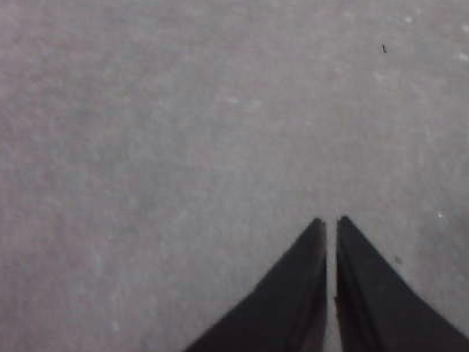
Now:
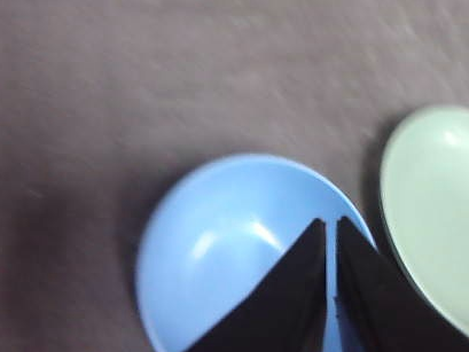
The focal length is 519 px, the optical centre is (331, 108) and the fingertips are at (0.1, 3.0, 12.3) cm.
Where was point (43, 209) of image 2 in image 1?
[448, 227]
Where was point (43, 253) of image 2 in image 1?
[449, 261]
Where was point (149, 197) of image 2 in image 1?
out of view
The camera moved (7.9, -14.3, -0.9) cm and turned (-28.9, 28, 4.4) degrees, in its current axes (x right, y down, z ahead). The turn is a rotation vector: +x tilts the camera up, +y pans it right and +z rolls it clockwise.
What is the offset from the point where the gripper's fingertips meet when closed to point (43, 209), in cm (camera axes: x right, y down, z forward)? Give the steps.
Match in image 1: (448, 227)
Lens distortion: small
With the camera's turn undone = (448, 227) rotated by (28.9, -28, -4.4) degrees = (182, -46)
Shift in y = -46 − 209 = -255 px
Pixels from centre = -46 − 108 = -154 px
Depth = (focal length × move down − pixels from centre × move ahead) ÷ shift = (519 × (-14.3) − (-154) × (-0.9)) ÷ (-255) = (-7421.7 − 138.6) ÷ (-255) = -7560.3 ÷ (-255) = 29.6 cm
Right of the camera = (x − centre x) × depth ÷ focal length = (43 − 331) × 29.6 ÷ 519 = -16.4 cm
Down from the camera = (y − centre y) × depth ÷ focal length = (209 − 108) × 29.6 ÷ 519 = 5.8 cm
Offset = (right, down, depth) − fingertips = (-16.4, 5.8, 29.6) − (0.1, 3.0, 12.3) = (-16.5, 2.8, 17.3) cm
If I closed now, would that point be between the fingertips? no
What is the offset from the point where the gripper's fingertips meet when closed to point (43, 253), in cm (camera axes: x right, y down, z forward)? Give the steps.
Match in image 1: (449, 261)
Lens distortion: small
With the camera's turn undone = (449, 261) rotated by (28.9, -28, -4.4) degrees = (186, -11)
Shift in y = -11 − 253 = -264 px
Pixels from centre = -11 − 108 = -119 px
Depth = (focal length × move down − pixels from centre × move ahead) ÷ shift = (519 × (-14.3) − (-119) × (-0.9)) ÷ (-264) = (-7421.7 − 107.1) ÷ (-264) = -7528.8 ÷ (-264) = 28.5 cm
Right of the camera = (x − centre x) × depth ÷ focal length = (43 − 331) × 28.5 ÷ 519 = -15.8 cm
Down from the camera = (y − centre y) × depth ÷ focal length = (253 − 108) × 28.5 ÷ 519 = 8.0 cm
Offset = (right, down, depth) − fingertips = (-15.8, 8.0, 28.5) − (0.1, 3.0, 12.3) = (-15.9, 5.0, 16.2) cm
If I closed now, would that point be between the fingertips? no
